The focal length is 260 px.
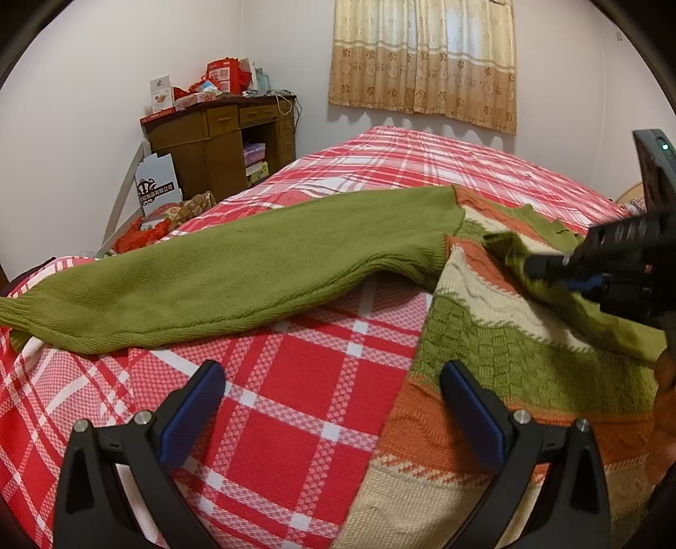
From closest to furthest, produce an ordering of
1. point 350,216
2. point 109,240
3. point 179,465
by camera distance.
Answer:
point 179,465 < point 350,216 < point 109,240

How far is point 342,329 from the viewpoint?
12.5 cm

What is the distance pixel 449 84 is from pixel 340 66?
833mm

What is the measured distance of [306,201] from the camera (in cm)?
22.3

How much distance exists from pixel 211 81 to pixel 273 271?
79.81 inches

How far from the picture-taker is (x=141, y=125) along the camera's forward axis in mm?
1027

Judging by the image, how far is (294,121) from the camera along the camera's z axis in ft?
6.04

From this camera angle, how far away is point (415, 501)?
6.3 cm

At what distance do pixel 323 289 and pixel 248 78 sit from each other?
7.262 ft

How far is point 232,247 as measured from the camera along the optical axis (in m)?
0.17

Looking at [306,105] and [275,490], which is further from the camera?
[306,105]

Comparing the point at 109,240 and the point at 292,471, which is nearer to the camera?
the point at 292,471

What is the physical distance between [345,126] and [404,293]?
2.13 metres

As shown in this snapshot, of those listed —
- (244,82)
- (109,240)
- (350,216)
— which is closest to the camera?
(350,216)

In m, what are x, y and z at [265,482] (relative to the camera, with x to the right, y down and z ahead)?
(-0.024, 0.072, 0.074)

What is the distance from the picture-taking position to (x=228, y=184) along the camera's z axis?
134.9 centimetres

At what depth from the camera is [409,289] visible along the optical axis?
0.483ft

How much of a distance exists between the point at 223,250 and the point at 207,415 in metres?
0.11

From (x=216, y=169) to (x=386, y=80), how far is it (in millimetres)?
1380

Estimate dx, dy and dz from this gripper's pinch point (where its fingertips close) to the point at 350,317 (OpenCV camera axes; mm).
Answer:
(11, -20, 1)

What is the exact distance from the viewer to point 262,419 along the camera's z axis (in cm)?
9.2

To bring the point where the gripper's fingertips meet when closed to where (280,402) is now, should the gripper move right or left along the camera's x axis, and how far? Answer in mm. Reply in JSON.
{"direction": "left", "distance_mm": 20}

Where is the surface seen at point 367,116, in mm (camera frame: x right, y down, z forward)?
(298, -1358, 1710)

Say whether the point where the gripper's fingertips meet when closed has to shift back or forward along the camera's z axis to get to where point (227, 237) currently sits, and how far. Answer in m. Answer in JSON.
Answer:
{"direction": "forward", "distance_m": 0.044}

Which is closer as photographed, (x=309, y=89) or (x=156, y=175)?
(x=156, y=175)

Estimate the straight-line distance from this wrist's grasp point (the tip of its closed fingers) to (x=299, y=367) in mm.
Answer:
25

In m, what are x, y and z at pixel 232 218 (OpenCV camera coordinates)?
(-0.091, -0.064, 0.224)
